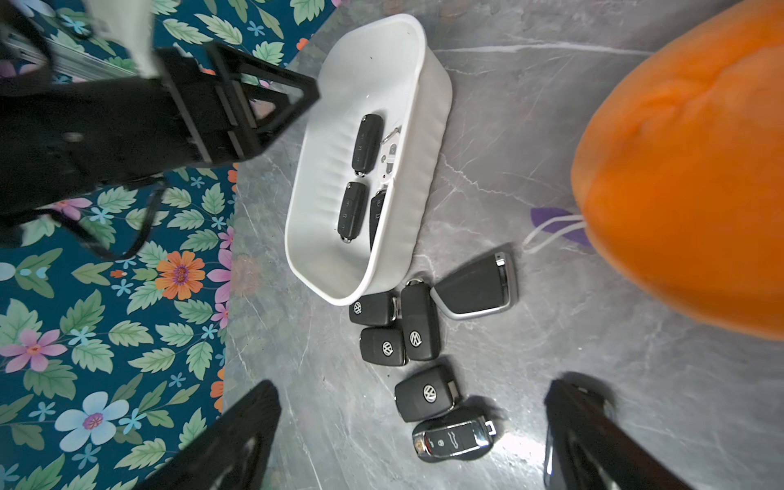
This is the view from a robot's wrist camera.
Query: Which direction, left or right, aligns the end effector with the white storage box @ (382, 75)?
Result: I'd say left.
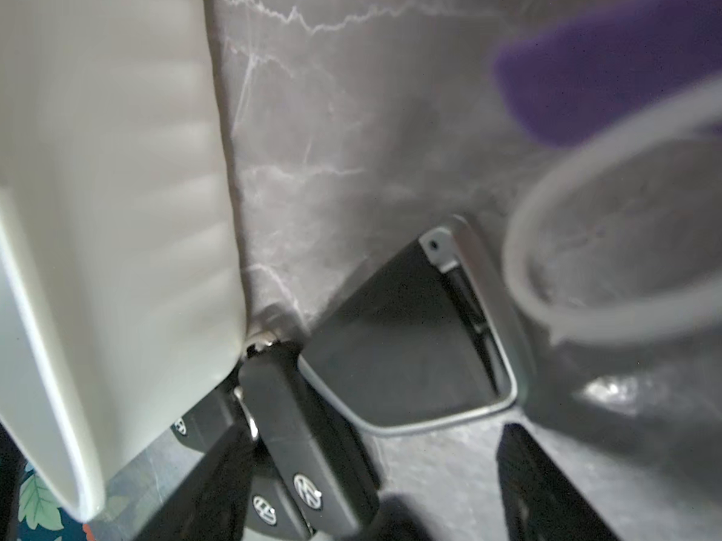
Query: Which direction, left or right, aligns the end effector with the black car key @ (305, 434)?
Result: I'd say left.
